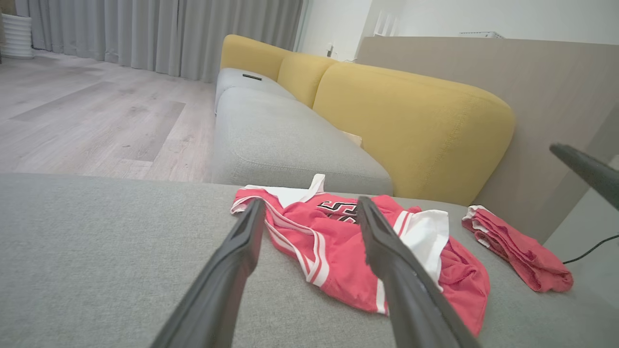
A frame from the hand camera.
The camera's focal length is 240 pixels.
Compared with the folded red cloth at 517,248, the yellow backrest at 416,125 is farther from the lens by 41 centimetres.
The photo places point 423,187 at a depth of 78 centimetres.
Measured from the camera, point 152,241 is 25 centimetres away.
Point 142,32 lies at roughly 277 centimetres from the camera.
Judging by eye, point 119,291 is 19 centimetres from the camera.
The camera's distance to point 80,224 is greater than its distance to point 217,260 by 17 centimetres.
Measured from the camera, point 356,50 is 179 centimetres away.
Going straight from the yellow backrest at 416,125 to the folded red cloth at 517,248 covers 51 centimetres.
